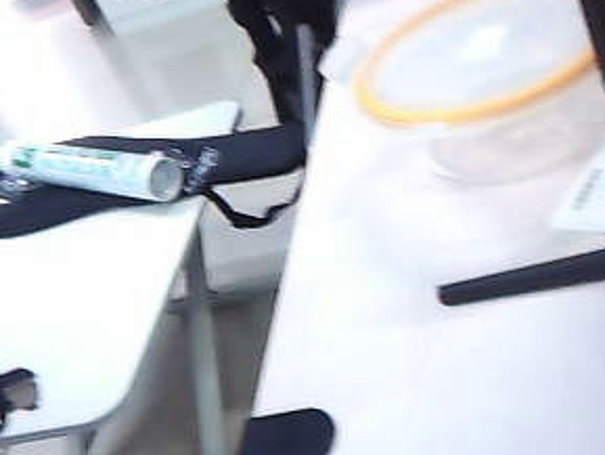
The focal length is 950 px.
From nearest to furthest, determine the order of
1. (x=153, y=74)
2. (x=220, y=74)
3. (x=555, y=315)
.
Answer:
(x=555, y=315) < (x=220, y=74) < (x=153, y=74)

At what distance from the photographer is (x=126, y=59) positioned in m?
3.22

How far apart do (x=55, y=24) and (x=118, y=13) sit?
496 millimetres

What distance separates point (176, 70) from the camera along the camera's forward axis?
117.28 inches

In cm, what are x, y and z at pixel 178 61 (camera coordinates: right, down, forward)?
(-39.3, -52.7, 301.9)

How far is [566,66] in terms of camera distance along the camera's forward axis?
0.49 metres

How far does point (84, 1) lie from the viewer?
3523mm

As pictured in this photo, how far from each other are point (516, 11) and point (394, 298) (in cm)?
20.0

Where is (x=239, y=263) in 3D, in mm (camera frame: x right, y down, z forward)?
(-128, 73, 1947)

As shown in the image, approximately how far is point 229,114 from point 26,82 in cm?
200.7

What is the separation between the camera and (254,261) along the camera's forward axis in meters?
1.93

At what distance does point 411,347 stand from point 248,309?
1365mm

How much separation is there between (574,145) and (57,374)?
0.82 meters

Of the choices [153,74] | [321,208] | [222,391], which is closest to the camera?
[321,208]

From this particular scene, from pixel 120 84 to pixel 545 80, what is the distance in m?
2.69

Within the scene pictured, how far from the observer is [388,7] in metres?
0.83

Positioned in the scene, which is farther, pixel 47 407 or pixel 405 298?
pixel 47 407

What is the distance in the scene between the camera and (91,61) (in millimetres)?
3322

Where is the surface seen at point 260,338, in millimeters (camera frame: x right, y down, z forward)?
(-77, 204, 1756)

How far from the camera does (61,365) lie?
1206 millimetres

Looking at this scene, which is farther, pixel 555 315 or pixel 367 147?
pixel 367 147

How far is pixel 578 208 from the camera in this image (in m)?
0.51

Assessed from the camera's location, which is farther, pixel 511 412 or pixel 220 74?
pixel 220 74
